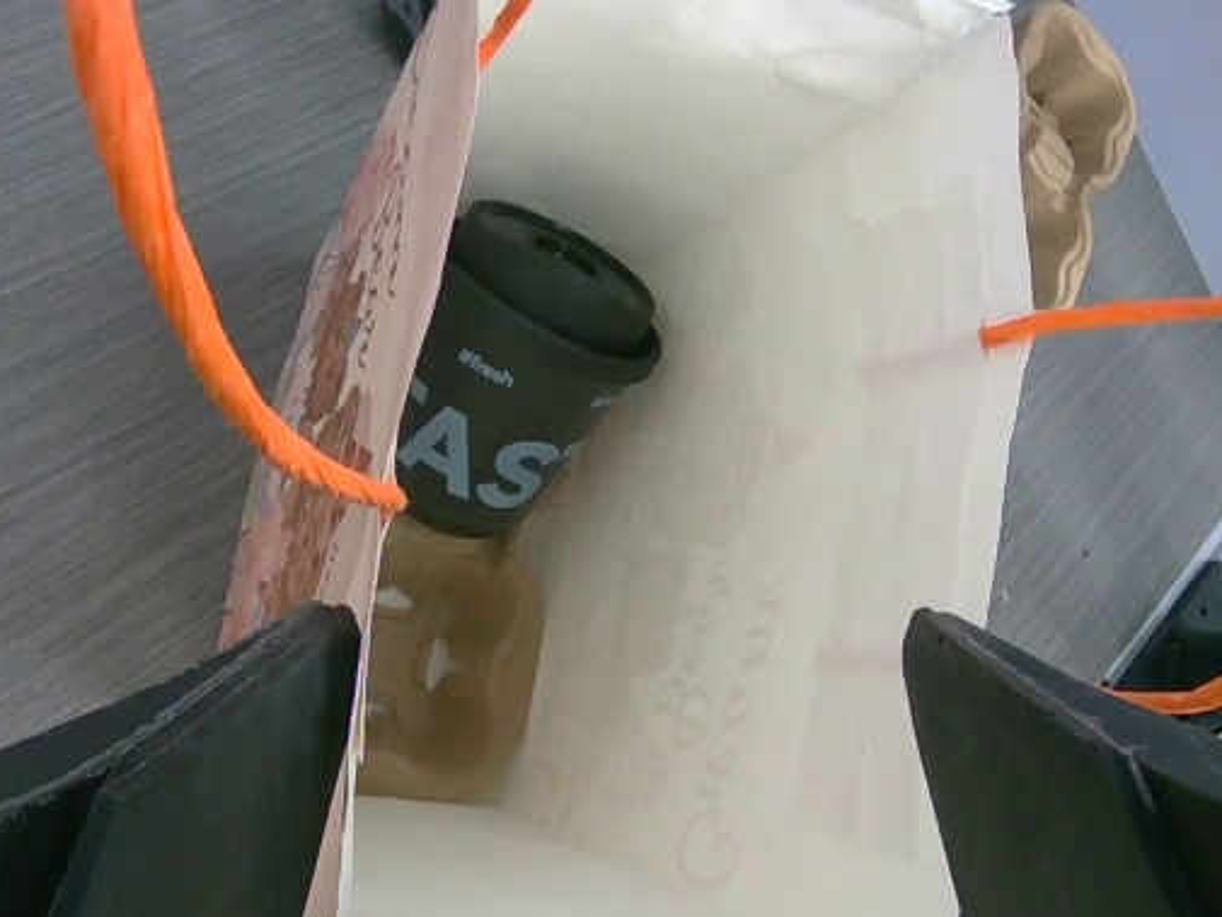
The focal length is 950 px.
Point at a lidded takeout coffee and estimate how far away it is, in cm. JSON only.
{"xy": [523, 371], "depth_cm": 29.8}
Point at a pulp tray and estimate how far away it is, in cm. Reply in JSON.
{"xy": [444, 661], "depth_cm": 39.3}
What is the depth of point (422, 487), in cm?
32.8
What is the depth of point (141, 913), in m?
0.085
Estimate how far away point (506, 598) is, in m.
0.382
